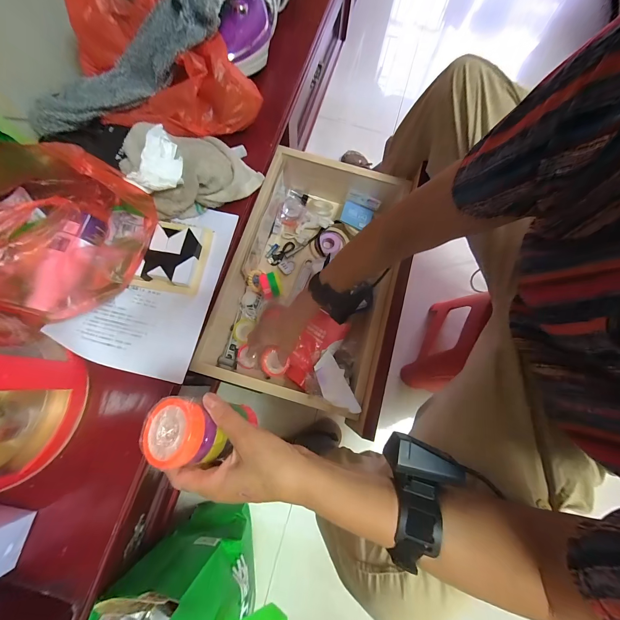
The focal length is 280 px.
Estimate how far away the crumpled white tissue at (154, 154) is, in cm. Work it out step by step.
Endpoints: (154, 125), (154, 191)
Real size ≈ 10.6 cm
Size in the image = 191 - 125 = 66 px
Depth = focal length × real size / size in the image = 280 × 10.6 / 66 = 45.0 cm
